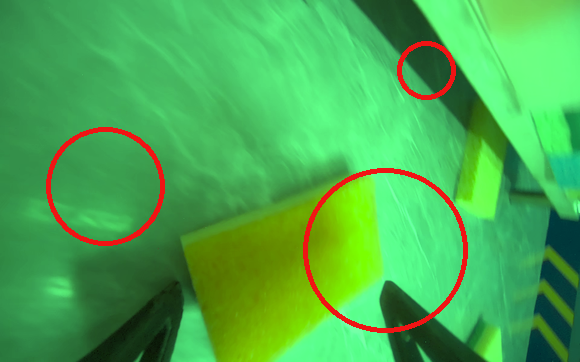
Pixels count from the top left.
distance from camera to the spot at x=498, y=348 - 0.287 m
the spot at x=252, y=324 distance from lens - 0.100 m
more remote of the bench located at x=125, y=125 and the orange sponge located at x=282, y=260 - the orange sponge
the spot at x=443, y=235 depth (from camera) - 0.231 m
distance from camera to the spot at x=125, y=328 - 0.067 m
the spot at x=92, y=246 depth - 0.081 m
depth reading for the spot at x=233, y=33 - 0.104 m
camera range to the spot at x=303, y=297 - 0.113 m
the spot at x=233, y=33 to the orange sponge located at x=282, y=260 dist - 0.112 m
